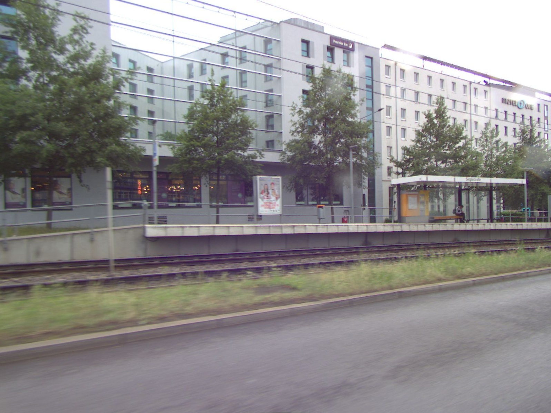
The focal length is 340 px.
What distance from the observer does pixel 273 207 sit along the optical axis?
17171 mm

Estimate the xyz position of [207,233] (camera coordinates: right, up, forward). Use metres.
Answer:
(-2.64, -1.01, 13.31)

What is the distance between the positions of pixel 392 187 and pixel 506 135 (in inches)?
1189

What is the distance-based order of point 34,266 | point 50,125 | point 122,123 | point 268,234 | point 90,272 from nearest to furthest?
point 90,272, point 34,266, point 268,234, point 50,125, point 122,123

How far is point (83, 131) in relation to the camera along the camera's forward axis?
2107cm

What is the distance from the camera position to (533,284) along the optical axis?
731cm

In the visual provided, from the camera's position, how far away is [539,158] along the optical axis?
4634cm

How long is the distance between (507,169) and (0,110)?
5634 cm

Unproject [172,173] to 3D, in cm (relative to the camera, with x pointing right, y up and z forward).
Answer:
(-866, 266, 2871)

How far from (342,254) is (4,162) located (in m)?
21.5

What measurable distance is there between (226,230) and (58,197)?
78.1 ft

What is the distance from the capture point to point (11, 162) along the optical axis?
2146 cm

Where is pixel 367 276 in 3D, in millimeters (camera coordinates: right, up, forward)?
(1812, -1319, 6615)

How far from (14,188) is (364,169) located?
1196 inches

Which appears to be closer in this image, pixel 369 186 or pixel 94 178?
pixel 94 178

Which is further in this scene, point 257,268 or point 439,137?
point 439,137

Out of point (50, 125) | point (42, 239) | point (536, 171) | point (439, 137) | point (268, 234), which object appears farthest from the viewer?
point (536, 171)

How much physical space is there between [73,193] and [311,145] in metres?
22.3

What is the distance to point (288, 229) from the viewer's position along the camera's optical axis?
14814 millimetres

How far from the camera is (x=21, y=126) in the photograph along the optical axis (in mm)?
20340

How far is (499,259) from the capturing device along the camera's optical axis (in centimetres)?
933

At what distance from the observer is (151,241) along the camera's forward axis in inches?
508

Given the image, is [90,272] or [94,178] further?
[94,178]
